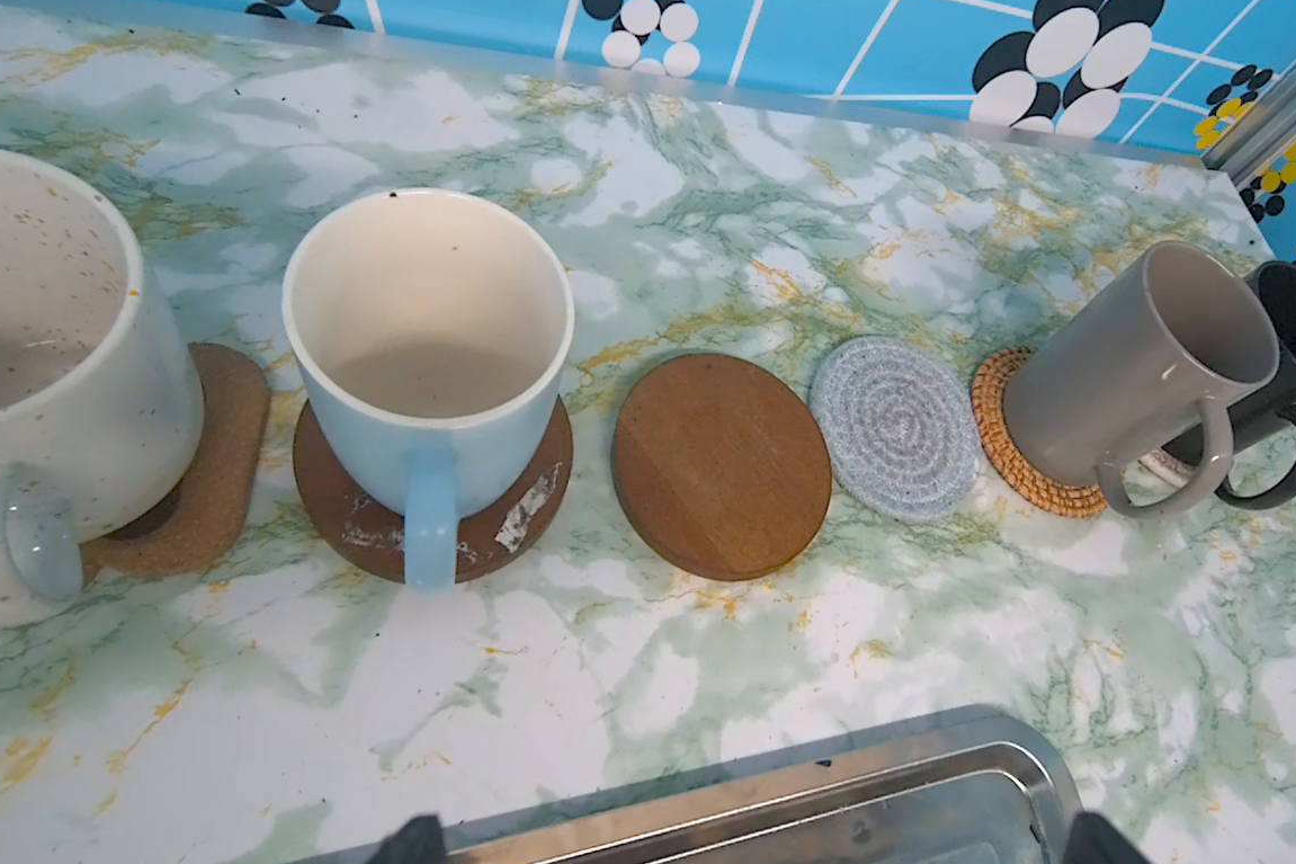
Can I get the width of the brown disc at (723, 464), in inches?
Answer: ~4.3 in.
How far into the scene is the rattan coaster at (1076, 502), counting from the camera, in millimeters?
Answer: ~436 mm.
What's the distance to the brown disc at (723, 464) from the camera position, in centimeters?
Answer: ~36.2 cm.
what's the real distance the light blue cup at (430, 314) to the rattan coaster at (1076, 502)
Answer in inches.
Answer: ~13.9 in.
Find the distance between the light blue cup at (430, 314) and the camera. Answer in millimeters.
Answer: ~279 mm.
